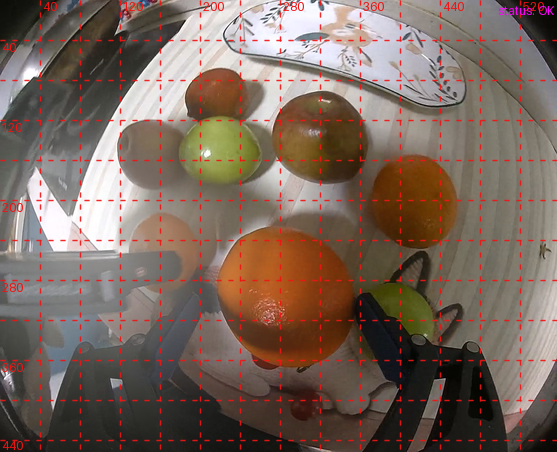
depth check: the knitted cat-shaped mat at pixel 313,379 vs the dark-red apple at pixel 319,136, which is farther the knitted cat-shaped mat
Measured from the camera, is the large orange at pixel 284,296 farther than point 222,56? no
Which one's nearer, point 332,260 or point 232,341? point 332,260
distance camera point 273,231 11.7 centimetres
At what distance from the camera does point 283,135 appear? 12.1 centimetres
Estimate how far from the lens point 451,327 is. 13.6 centimetres
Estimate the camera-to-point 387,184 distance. 11.8 centimetres
